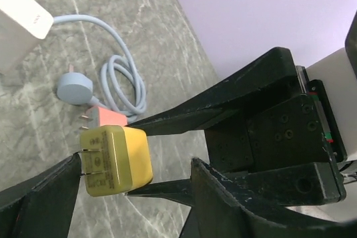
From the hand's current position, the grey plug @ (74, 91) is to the left.
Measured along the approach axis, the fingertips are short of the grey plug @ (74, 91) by 121 millimeters.
